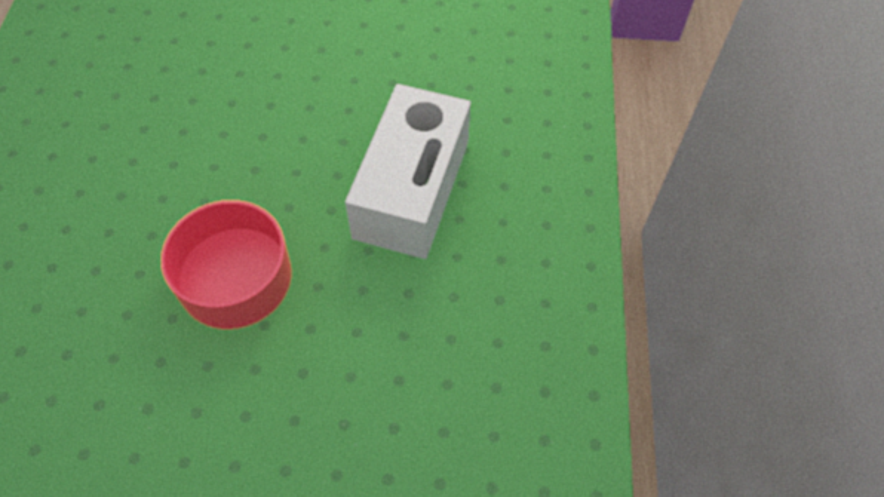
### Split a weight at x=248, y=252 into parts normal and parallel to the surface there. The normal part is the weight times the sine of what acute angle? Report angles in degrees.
90°

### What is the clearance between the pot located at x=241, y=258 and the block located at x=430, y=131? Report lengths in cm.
7.5 cm

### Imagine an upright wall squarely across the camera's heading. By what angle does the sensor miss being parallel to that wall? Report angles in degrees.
60°

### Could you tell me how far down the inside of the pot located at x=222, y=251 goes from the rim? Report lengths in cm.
5.5 cm

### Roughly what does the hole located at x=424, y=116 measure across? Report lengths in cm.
4.6 cm

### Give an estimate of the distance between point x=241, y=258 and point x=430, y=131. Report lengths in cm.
26.2 cm

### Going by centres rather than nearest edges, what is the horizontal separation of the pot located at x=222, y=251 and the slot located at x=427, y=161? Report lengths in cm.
24.3 cm

